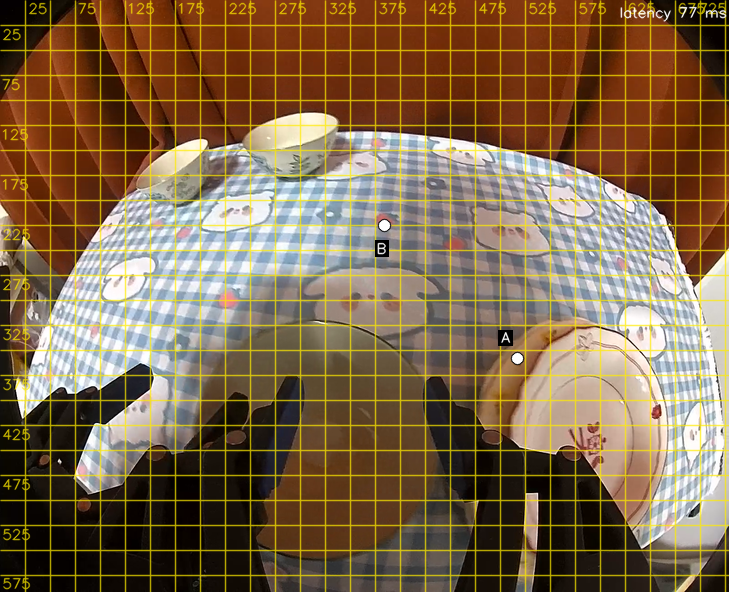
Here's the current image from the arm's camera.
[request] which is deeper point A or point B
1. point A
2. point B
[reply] 2.
